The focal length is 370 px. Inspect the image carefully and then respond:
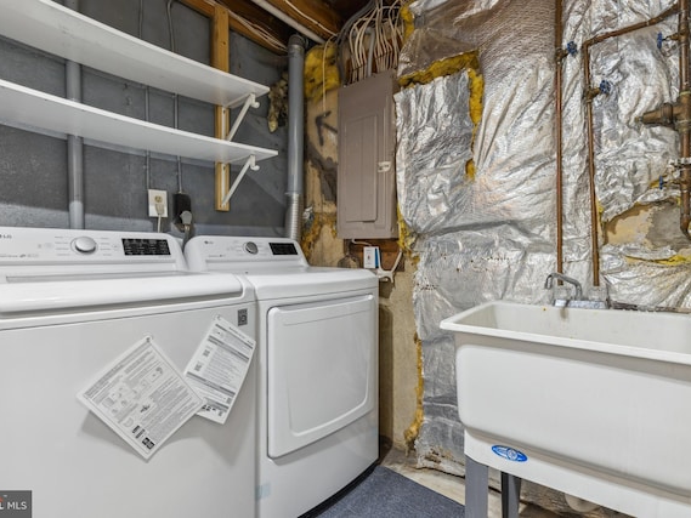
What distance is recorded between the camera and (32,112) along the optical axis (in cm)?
126

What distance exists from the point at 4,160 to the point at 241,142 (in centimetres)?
101

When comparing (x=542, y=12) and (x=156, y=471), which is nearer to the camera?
(x=156, y=471)

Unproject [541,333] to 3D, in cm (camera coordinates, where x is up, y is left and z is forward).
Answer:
(-27, -70, 136)

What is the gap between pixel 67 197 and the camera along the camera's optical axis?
1495 mm

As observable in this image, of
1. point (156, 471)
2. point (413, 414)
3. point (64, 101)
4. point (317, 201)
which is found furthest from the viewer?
point (317, 201)

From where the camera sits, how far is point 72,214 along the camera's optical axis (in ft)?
4.83

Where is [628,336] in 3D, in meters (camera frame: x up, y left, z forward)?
(-0.25, -0.90, 1.21)

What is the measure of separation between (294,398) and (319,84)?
1735 mm

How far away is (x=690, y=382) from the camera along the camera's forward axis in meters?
0.77

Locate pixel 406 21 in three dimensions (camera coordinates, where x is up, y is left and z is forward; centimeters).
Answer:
(114, -29, 179)

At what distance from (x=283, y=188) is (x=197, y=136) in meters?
0.81

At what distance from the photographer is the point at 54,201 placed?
146 cm

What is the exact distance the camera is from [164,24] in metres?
1.74

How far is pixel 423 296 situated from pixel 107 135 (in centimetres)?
150

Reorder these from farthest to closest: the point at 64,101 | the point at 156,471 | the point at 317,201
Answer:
1. the point at 317,201
2. the point at 64,101
3. the point at 156,471

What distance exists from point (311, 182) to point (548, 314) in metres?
1.46

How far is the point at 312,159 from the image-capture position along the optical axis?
224 centimetres

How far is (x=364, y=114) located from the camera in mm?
1904

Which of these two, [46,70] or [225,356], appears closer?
[225,356]

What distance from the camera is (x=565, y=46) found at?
1392 mm

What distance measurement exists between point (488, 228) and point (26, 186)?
1.83 m

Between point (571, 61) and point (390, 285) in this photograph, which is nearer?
point (571, 61)
